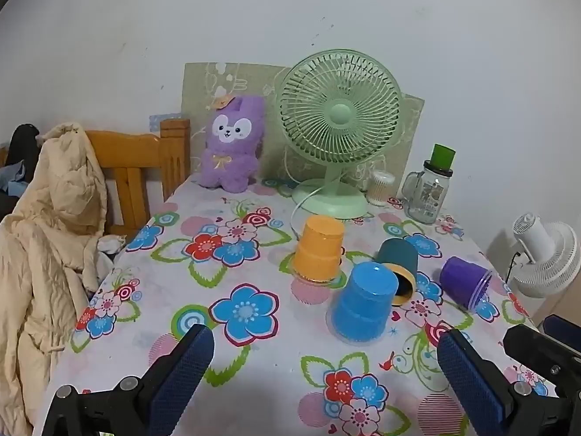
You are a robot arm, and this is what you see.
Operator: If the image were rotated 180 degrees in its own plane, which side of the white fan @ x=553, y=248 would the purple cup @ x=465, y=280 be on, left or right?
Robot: right
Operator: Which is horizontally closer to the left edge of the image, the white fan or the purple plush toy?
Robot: the purple plush toy
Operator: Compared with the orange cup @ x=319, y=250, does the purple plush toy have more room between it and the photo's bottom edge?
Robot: yes
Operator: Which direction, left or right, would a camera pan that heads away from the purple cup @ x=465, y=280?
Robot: left
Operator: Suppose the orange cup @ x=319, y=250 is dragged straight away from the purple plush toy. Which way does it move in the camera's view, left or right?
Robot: right
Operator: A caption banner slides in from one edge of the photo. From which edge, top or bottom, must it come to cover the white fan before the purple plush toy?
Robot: bottom
